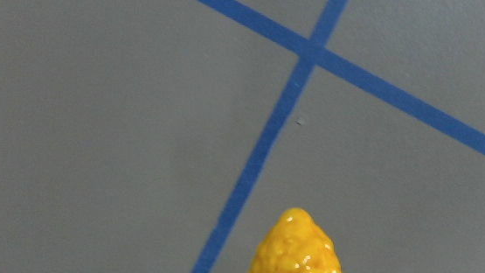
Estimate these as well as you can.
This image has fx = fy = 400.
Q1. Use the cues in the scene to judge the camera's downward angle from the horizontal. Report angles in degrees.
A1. 85

